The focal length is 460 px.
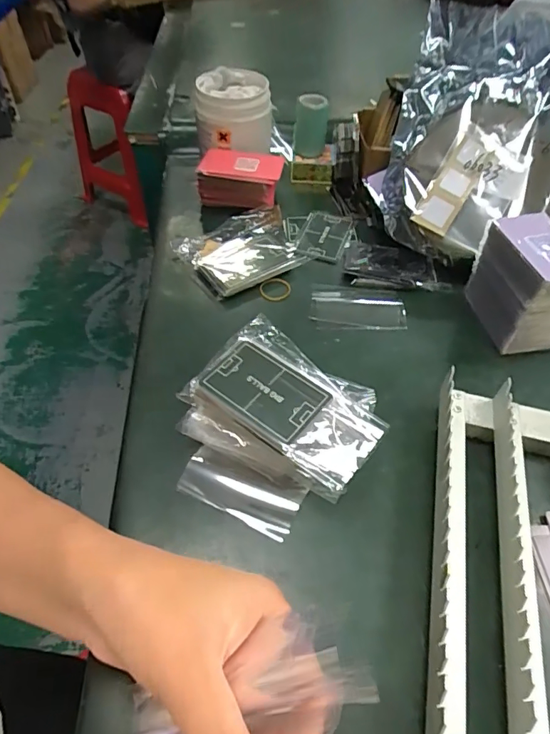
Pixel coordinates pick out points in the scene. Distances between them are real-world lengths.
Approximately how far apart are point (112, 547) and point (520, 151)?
1.662ft

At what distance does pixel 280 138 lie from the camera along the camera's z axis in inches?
25.99

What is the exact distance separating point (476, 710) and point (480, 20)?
606mm

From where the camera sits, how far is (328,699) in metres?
0.178

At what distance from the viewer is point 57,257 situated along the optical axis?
5.726 feet

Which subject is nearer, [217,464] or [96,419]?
[217,464]

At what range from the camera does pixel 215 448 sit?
0.358 metres

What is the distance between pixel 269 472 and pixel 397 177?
1.173 feet

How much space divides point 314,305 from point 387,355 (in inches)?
3.57

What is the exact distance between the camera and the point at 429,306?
0.471 metres

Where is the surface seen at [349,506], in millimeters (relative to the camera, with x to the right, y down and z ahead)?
(53, 100, 330)

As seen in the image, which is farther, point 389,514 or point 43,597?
point 389,514

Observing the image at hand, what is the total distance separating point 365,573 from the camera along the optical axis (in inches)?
11.91

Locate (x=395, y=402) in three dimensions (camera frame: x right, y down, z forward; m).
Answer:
(0.102, 0.030, 0.389)

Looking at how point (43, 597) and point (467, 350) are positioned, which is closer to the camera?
point (43, 597)

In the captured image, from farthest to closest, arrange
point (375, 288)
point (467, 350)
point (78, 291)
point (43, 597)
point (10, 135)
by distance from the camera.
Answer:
point (10, 135) → point (78, 291) → point (375, 288) → point (467, 350) → point (43, 597)

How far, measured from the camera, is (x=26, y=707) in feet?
1.182

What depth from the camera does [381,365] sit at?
41.7 cm

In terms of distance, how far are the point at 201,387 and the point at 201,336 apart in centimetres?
10.6

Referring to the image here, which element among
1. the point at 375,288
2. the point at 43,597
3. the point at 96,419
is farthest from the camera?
the point at 96,419

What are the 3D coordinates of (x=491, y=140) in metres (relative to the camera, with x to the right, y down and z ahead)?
(0.219, -0.229, 0.464)

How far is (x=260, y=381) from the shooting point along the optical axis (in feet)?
1.098

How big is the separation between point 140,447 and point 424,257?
347 mm
